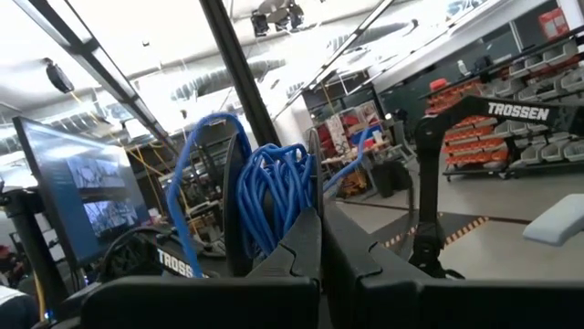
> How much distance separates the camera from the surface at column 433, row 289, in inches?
1.4
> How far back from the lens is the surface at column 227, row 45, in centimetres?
58.0
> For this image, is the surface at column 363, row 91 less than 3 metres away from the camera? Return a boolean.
False
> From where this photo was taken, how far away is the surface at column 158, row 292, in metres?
0.034
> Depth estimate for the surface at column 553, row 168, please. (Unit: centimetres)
293.9
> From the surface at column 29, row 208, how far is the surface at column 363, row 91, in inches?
212.5
